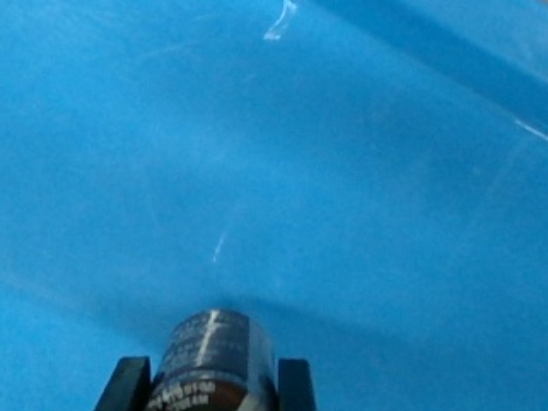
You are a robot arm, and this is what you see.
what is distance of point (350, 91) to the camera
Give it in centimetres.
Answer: It's 17.3 centimetres away.
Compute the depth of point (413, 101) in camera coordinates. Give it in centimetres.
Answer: The camera is 17.2 centimetres from point (413, 101).
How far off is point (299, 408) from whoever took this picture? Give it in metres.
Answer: The camera is 0.139 metres from point (299, 408).
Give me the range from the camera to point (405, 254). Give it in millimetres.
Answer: Its depth is about 187 millimetres.
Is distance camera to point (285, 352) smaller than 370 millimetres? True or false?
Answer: true
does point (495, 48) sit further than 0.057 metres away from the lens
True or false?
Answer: true
